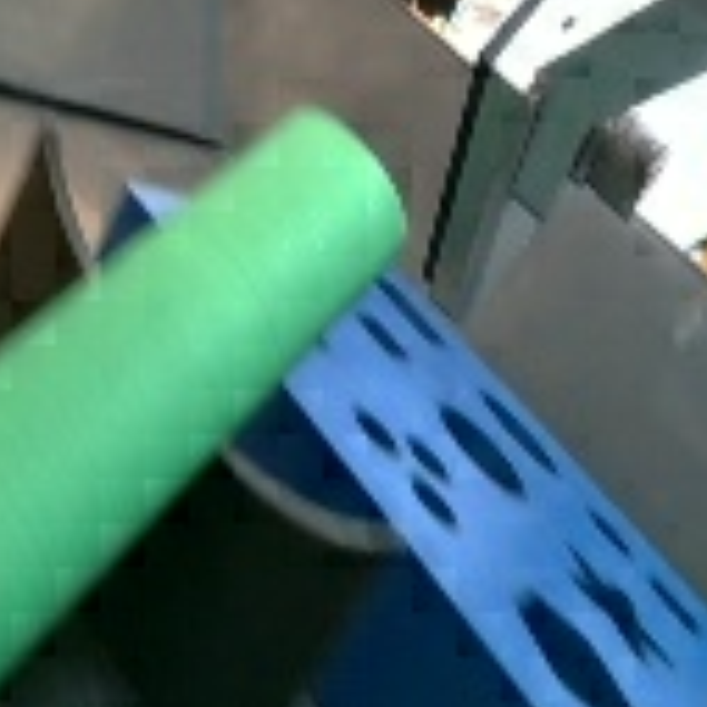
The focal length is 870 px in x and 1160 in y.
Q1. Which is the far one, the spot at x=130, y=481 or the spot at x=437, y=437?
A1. the spot at x=437, y=437

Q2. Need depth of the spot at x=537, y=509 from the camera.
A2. 374 millimeters

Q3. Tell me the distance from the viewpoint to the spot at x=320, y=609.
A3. 199 millimeters

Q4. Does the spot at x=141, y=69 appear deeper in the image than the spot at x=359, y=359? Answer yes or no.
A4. yes

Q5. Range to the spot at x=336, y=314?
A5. 214 millimeters

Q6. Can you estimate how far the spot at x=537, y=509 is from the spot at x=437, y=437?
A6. 53 millimeters

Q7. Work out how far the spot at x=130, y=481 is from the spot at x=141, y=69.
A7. 432 millimeters

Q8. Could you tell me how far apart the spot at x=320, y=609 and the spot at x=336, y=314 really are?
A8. 52 millimeters

